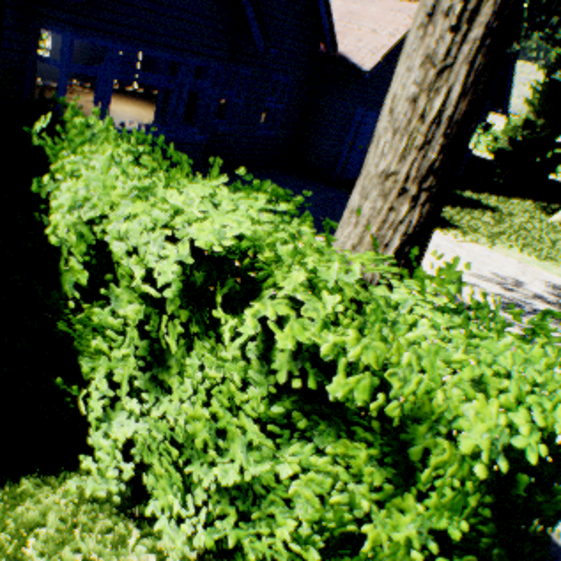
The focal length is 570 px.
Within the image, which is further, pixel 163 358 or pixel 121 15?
pixel 121 15

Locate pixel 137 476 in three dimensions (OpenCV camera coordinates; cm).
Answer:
(-108, 147, 400)

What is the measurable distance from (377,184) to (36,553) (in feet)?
10.1

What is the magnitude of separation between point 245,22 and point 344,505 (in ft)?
36.6

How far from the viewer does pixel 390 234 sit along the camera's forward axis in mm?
3626

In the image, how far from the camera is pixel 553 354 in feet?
8.97

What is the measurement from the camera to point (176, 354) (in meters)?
3.52

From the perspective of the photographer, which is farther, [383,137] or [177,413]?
[383,137]

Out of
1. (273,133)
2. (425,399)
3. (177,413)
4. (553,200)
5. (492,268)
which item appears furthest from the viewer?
(553,200)

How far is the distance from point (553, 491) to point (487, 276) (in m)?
11.1

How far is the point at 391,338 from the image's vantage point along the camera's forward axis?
2654mm

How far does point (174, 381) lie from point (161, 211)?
1.01 m

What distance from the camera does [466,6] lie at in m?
3.22

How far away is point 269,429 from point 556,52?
32.5 m

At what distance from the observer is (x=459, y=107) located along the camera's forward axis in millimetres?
3395

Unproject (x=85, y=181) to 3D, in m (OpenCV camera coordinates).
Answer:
(-1.21, -0.60, 3.37)

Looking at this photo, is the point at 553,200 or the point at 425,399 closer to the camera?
the point at 425,399

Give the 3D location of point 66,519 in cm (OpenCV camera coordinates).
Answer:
(-142, 158, 344)

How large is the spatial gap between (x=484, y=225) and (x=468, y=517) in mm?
17212

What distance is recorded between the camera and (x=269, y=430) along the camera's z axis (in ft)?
10.3

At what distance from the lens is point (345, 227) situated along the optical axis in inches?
148

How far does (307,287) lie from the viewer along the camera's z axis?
2873mm

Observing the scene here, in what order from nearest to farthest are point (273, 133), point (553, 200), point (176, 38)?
point (176, 38)
point (273, 133)
point (553, 200)
